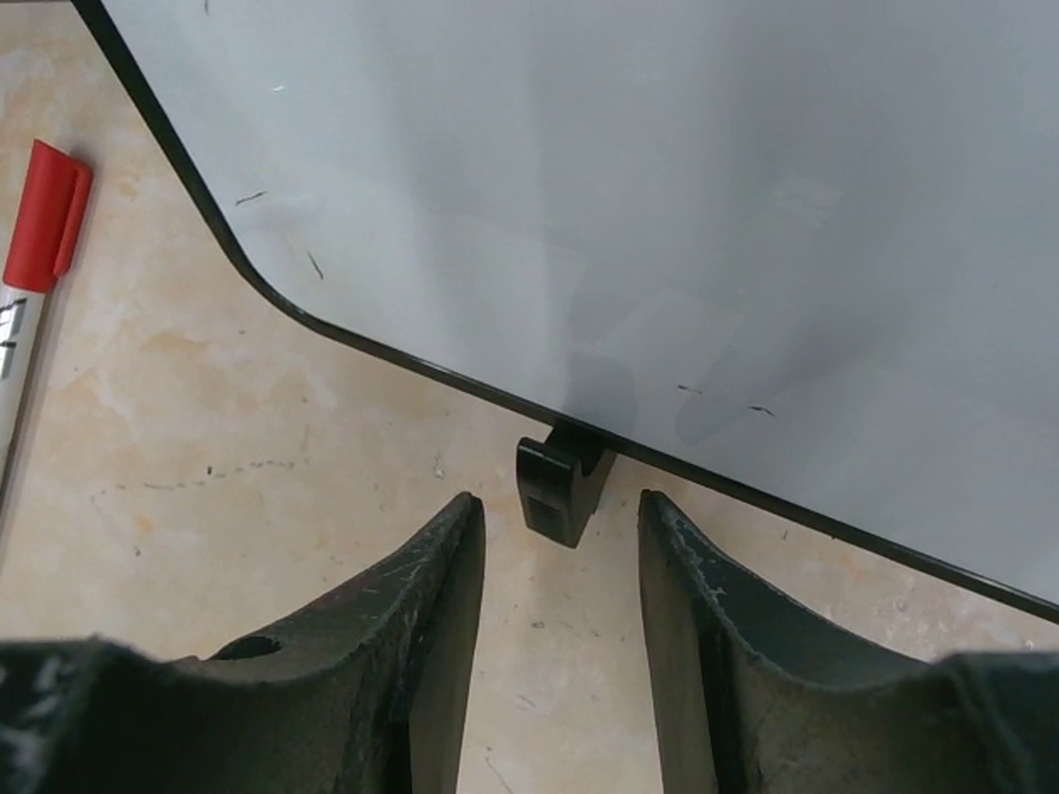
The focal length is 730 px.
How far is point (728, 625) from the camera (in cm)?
7.9
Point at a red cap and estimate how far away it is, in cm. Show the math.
Location: (61, 176)
Endpoints: (33, 290), (64, 154)
Span in pixels = sqrt((64 - 33)^2 + (290 - 154)^2) = 139 px
Physical span: about 3.9 cm
Distance from the camera = focal length * physical span / span in pixels = 730 * 3.9 / 139 = 20.5 cm
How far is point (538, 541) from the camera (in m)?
0.181
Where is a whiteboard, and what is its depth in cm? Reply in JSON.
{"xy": [860, 243], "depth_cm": 8.6}
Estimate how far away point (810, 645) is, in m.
0.073
